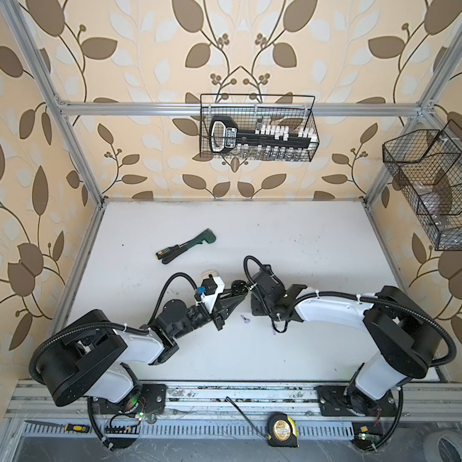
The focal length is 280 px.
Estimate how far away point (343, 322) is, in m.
0.538
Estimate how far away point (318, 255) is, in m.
1.056
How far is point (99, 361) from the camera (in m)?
0.444
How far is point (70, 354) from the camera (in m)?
0.460
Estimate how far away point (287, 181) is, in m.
1.188
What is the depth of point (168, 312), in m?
0.639
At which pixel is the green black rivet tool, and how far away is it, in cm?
(207, 236), 108.7 cm
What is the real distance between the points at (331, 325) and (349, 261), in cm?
53.3
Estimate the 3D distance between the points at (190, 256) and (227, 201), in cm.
32.9
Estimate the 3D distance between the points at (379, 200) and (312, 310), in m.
0.842
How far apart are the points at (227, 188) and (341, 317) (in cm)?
79.1
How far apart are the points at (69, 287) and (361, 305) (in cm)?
94.6
